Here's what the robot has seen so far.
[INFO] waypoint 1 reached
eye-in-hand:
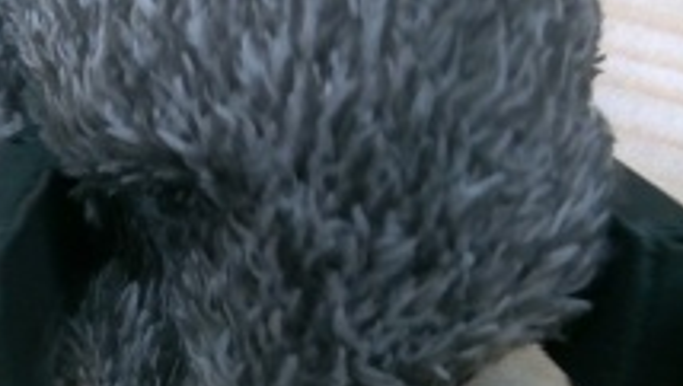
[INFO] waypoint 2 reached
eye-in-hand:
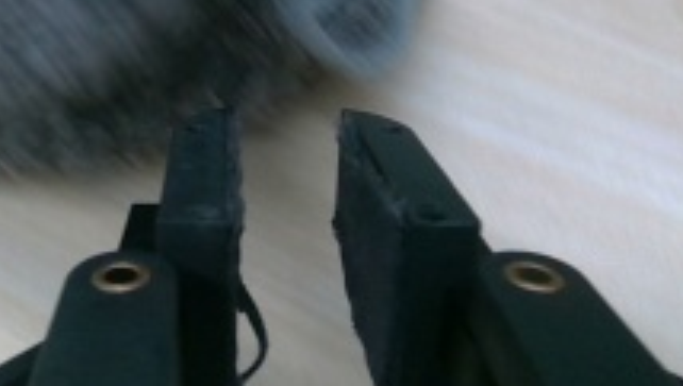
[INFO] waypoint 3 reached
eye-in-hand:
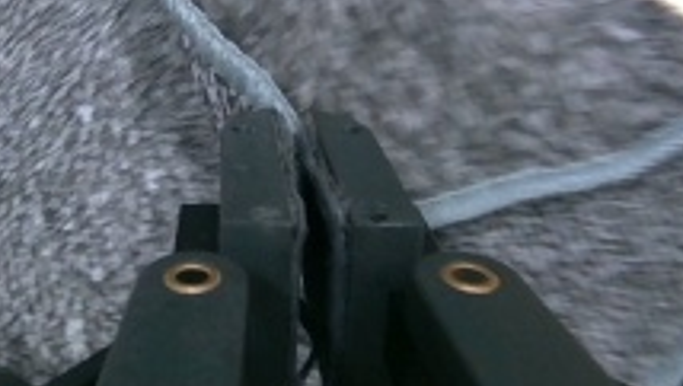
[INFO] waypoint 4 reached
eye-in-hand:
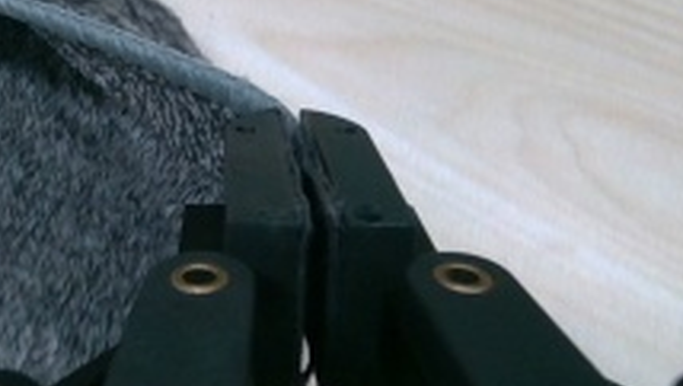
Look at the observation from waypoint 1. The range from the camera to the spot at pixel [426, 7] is 7 centimetres.
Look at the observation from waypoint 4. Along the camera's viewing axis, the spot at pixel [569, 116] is 20 centimetres out.
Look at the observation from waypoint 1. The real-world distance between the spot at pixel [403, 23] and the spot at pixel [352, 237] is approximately 2 centimetres.
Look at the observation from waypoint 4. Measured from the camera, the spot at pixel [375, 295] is 8 centimetres away.
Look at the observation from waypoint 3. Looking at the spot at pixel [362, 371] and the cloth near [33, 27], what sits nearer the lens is the spot at pixel [362, 371].
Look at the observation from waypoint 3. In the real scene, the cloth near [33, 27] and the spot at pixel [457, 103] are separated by 8 centimetres, point to point.
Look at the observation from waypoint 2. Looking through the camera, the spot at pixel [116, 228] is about 15 centimetres away.
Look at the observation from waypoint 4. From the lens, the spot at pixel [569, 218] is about 19 centimetres away.
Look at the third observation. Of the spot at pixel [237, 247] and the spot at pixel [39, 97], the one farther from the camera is the spot at pixel [39, 97].
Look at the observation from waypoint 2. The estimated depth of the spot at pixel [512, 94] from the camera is 17 centimetres.
